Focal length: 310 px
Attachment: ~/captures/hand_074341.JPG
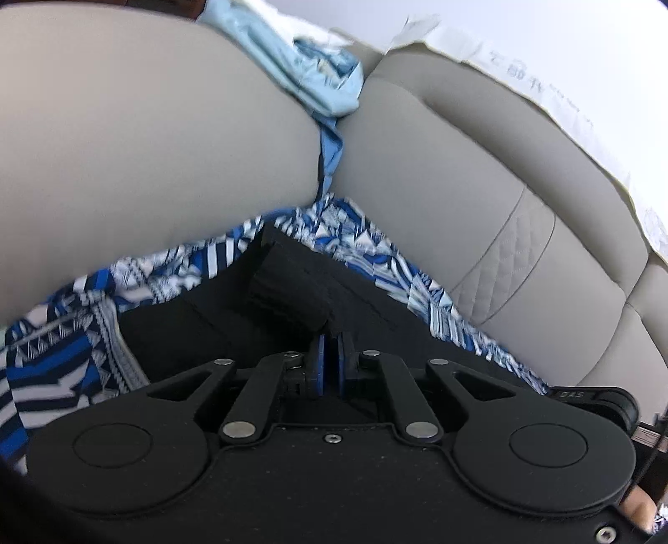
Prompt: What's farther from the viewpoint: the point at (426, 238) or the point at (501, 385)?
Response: the point at (426, 238)

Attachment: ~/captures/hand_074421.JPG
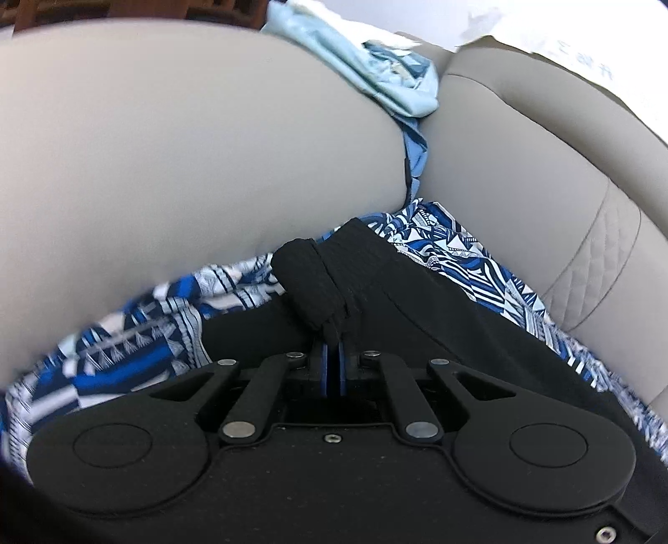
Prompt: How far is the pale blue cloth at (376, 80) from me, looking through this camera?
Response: 35.1 cm

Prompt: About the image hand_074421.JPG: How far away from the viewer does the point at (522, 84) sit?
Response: 36.8 cm

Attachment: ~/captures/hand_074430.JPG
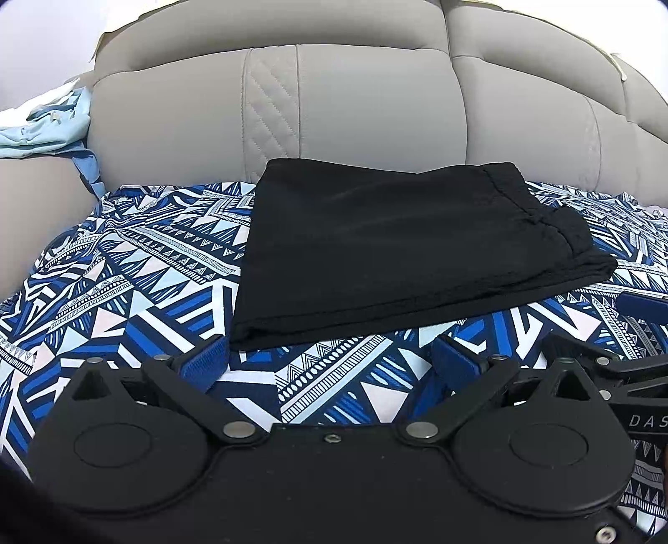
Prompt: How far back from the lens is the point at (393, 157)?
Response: 45.4 cm

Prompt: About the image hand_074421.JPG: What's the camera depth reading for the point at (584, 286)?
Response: 34.5 cm

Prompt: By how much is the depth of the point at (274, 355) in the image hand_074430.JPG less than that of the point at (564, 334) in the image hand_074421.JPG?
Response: 21.8 cm

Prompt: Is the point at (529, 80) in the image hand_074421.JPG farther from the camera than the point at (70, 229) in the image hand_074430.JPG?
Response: yes

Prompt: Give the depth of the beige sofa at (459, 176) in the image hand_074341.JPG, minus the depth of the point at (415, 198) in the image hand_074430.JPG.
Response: 17.5 cm

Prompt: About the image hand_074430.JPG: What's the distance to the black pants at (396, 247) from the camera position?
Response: 19.3 cm

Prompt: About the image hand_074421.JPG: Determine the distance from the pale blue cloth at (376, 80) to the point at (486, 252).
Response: 28.6 cm

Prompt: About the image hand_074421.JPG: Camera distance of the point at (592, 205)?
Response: 32.9 cm

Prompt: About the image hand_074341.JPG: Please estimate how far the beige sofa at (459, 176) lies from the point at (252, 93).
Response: 32.1 cm

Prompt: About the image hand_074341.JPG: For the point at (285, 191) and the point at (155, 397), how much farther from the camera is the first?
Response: 29.5 cm

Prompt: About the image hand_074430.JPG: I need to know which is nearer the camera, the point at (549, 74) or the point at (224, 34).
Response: the point at (224, 34)

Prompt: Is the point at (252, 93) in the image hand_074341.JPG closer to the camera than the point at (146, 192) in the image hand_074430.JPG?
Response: yes

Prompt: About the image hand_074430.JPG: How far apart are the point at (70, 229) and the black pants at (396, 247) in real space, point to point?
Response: 41.7 cm

